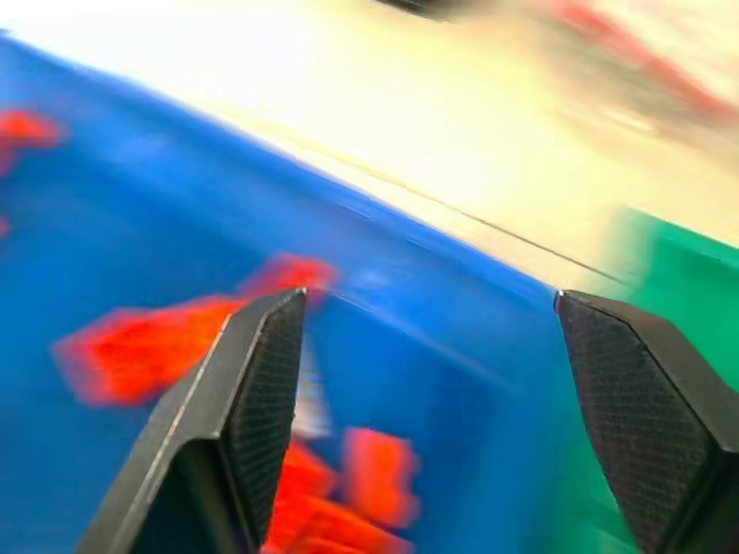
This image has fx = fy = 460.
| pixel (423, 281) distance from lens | 0.202 m |
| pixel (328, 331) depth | 0.192 m |
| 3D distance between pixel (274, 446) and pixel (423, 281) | 0.137 m |
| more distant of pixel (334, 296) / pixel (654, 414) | Pixel (334, 296) |
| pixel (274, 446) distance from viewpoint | 0.074 m |
